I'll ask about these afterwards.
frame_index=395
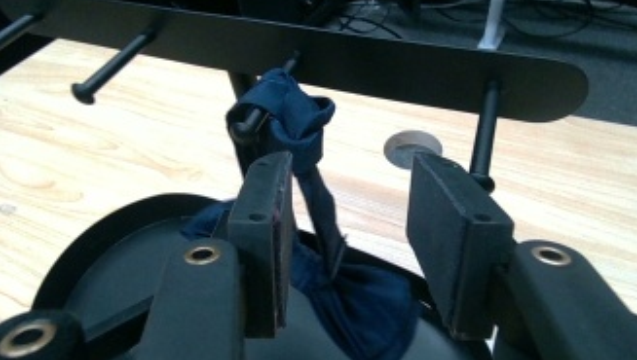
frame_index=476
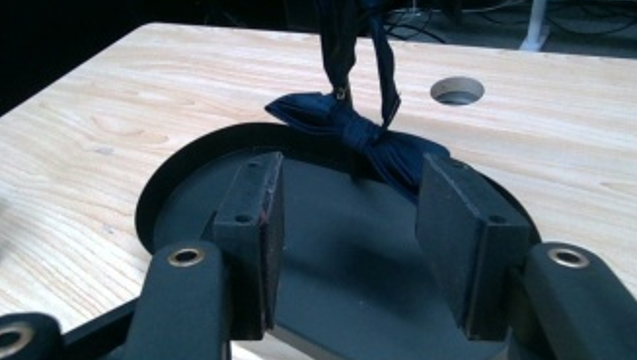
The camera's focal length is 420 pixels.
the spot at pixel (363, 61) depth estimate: 19 inches.
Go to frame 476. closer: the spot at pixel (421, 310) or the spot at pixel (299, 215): The spot at pixel (421, 310).
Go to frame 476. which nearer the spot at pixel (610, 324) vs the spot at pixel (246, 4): The spot at pixel (610, 324).
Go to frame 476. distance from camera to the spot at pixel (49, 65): 44 inches.
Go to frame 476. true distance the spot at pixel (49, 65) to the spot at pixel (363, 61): 40 inches.
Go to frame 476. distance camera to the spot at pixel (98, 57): 25 inches.
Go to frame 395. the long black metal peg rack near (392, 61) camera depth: 5 inches.
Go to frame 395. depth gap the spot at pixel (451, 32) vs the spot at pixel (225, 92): 46 inches.
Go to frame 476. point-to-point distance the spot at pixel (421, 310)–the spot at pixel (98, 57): 24 inches.
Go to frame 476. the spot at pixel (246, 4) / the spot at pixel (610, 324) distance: 67 inches.
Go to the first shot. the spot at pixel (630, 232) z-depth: 11 inches.
